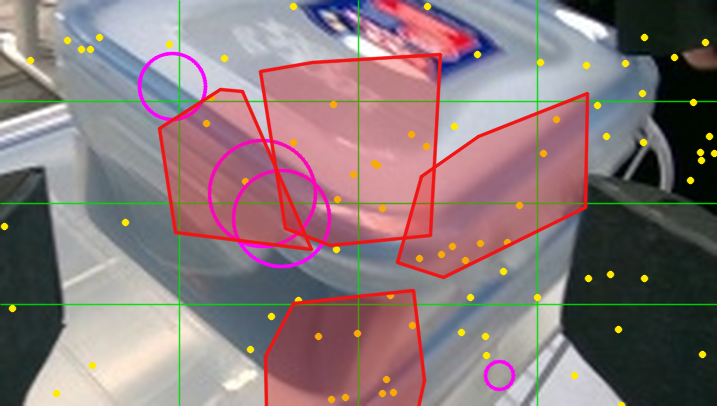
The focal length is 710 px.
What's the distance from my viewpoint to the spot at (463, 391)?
0.239 m
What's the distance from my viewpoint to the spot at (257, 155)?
0.111 m
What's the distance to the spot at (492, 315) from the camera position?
0.180 m
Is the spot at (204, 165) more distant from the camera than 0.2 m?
no
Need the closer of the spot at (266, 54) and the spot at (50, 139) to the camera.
the spot at (266, 54)
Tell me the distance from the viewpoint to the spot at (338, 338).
0.122 m
